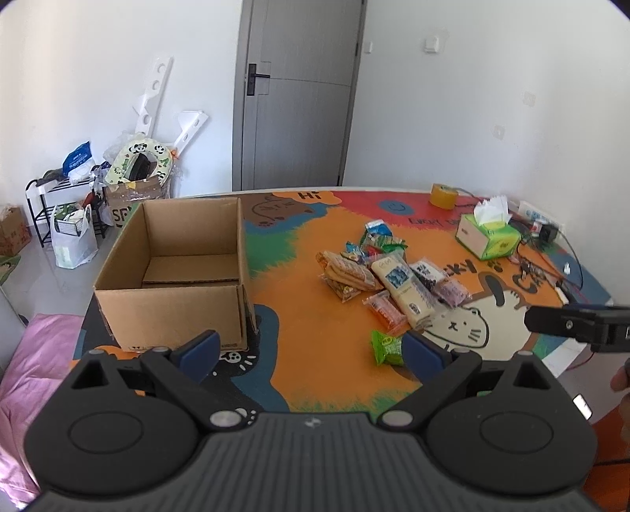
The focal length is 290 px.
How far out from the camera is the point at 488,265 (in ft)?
1.724

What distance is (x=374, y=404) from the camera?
0.273 metres

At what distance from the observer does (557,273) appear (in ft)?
1.766

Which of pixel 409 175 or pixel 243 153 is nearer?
pixel 409 175

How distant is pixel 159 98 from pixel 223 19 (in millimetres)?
661

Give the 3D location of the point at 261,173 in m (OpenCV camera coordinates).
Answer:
(-0.368, -0.657, 2.053)

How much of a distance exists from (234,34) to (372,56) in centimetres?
92.4

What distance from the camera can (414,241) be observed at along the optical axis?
1.873 ft

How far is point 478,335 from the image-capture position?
1.194ft

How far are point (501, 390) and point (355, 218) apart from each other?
22.58 inches

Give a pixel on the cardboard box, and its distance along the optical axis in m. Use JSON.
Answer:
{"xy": [177, 271], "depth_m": 0.400}

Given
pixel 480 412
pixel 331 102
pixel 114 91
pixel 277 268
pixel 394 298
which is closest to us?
pixel 480 412

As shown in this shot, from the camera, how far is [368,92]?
1.714 m

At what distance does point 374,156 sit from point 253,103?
88.6 centimetres

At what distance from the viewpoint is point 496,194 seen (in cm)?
95.8

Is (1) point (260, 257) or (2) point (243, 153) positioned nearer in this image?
(1) point (260, 257)

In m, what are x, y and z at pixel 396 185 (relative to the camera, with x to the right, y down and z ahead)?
(0.491, -0.453, 1.609)

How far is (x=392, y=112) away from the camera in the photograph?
1518mm

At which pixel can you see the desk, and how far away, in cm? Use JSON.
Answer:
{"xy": [326, 315], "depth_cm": 37.6}
